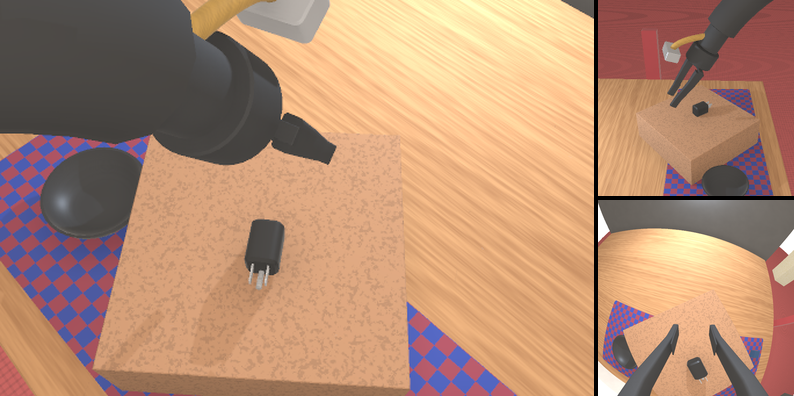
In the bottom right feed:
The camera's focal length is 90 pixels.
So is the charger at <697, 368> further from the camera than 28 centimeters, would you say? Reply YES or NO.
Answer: NO
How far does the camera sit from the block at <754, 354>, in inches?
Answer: Its depth is about 8.6 inches.
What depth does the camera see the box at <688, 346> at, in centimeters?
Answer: That's 16.7 centimeters.
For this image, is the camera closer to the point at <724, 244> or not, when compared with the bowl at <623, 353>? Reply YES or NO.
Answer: NO
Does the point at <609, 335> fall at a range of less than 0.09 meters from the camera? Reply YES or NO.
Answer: NO
